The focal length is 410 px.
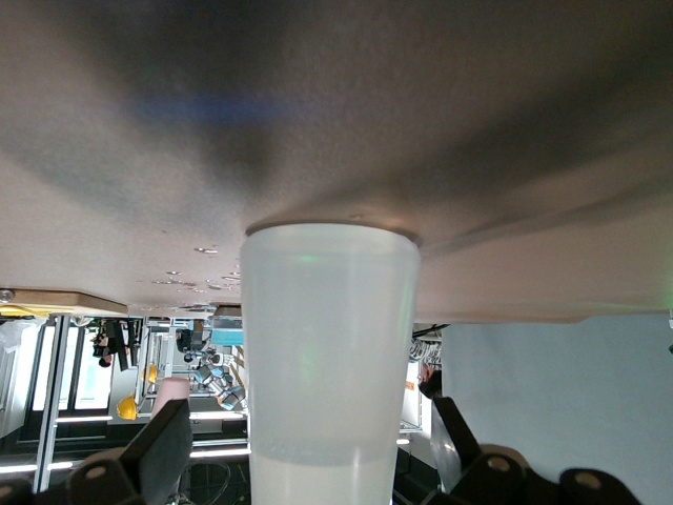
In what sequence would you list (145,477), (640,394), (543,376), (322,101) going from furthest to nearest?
(543,376) > (640,394) > (145,477) > (322,101)

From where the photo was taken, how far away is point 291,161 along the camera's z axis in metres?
0.086

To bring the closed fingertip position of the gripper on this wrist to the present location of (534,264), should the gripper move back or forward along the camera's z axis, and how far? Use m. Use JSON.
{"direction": "forward", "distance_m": 0.036}

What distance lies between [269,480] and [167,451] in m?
0.035

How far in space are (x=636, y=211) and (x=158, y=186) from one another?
12.9 centimetres

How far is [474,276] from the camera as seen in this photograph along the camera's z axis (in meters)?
0.243

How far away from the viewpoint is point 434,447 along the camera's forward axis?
14.5cm

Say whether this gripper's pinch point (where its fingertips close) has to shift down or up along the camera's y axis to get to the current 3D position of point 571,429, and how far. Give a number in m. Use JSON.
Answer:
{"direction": "down", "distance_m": 0.567}

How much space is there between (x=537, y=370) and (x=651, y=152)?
1.753m

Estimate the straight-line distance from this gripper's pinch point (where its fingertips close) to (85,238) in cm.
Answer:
11.6

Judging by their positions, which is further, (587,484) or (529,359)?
(529,359)

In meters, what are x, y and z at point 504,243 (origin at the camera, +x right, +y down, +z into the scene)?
(0.064, -0.004, 0.156)

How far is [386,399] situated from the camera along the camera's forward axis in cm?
13.8

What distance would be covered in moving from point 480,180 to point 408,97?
1.55 inches

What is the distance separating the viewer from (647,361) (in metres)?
1.209

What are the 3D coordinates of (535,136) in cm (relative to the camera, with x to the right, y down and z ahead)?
(3.5, -2.1, 7.1)

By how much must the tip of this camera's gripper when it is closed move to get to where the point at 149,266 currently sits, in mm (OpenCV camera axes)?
(-105, -52, 84)

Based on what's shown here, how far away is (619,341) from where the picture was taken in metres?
1.286

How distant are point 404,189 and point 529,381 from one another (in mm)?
1790

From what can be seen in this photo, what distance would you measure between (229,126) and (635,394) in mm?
1557

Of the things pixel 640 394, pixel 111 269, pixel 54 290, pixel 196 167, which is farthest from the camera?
pixel 640 394

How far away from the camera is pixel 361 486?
13.3 centimetres

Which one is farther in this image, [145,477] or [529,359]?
[529,359]

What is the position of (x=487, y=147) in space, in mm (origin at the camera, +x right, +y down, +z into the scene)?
(28, -20, 76)

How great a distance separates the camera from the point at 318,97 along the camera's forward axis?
0.062 metres

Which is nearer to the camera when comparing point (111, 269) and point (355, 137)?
point (355, 137)

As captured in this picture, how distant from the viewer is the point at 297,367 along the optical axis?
0.132 m
